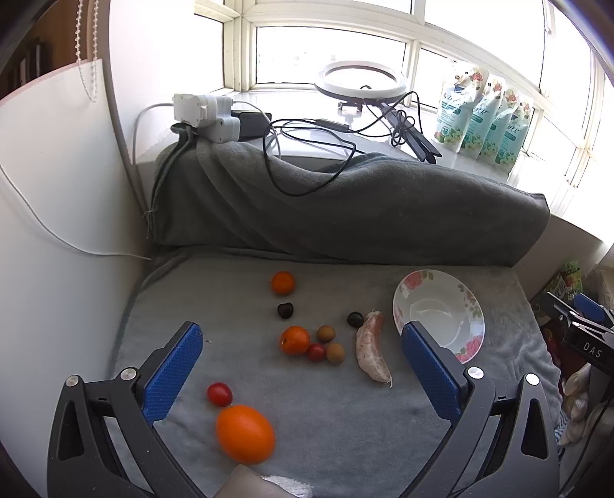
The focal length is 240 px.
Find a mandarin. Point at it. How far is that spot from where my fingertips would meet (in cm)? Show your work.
Where the fingertips would meet: at (302, 315), depth ≈ 13.1 cm
Mandarin: at (294, 340), depth ≈ 29.2 cm
Forward = object depth − fingertip depth = 29.2 − 13.1 = 16.1 cm
Right of the fingertips ≈ -1.1 cm
Down from the fingertips ≈ 7.7 cm
Total distance = √(forward² + right² + down²) = √(16.1² + (-1.1)² + 7.7²) = 17.9 cm
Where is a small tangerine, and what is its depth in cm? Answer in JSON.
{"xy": [283, 282], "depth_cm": 36.3}
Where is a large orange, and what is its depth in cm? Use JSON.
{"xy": [246, 434], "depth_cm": 18.5}
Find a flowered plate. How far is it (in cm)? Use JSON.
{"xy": [476, 306], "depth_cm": 33.3}
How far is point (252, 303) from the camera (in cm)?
36.3
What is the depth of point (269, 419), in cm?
24.5
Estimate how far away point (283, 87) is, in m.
0.819
